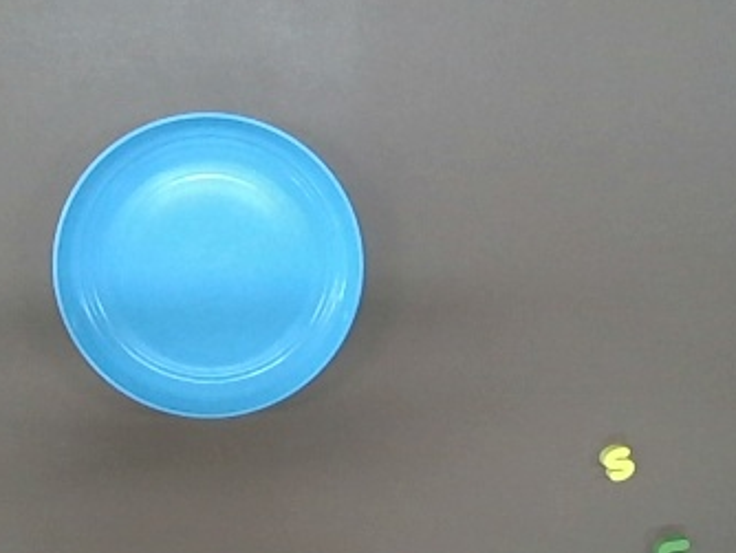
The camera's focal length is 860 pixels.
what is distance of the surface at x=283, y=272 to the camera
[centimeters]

It's 56.6 cm away.

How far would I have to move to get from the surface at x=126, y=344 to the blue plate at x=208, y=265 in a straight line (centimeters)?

Close to 7.6 cm.

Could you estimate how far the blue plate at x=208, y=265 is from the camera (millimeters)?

It's roughly 558 mm from the lens.

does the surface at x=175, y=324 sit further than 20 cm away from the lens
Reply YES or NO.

YES

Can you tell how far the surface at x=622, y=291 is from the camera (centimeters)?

Close to 61.5 cm.

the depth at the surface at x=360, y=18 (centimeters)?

It's 55.3 cm away.

